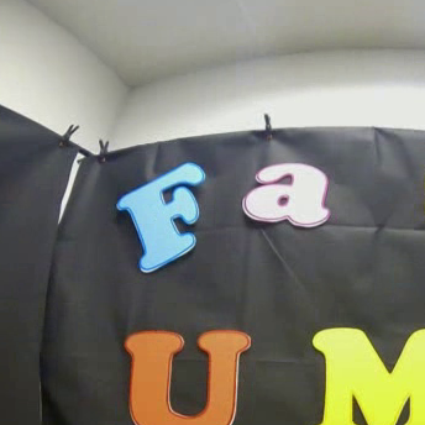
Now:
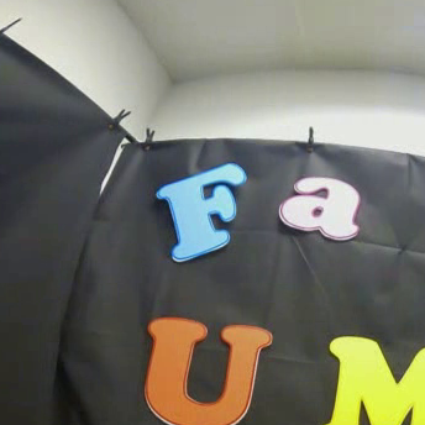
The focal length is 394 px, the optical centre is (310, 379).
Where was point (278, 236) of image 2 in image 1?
[246, 231]
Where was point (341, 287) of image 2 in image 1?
[318, 276]
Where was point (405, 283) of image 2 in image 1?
[387, 264]
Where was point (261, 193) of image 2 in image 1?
[223, 189]
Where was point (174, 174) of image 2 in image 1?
[133, 183]
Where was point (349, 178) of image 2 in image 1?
[313, 161]
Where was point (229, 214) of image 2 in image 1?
[192, 216]
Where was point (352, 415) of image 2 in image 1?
[345, 412]
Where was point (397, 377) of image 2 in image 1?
[389, 366]
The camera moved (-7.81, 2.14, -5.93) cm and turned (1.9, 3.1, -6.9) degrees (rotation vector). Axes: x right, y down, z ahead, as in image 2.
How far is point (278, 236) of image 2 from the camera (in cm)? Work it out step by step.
In image 1: (246, 231)
Lens distortion: too large to triangulate
Depth ≈ 98.1 cm
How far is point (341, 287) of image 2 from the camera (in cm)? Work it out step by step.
In image 1: (318, 276)
Lens distortion: too large to triangulate
Depth ≈ 96.4 cm
